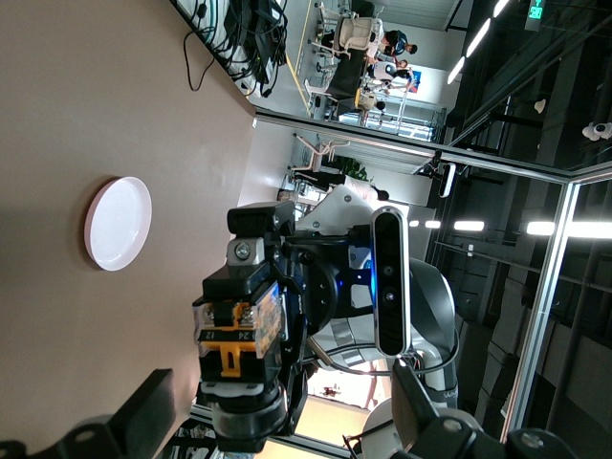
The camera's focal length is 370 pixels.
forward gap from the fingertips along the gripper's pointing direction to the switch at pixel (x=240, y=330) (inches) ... 2
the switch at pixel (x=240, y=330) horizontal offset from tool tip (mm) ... 29 to the left
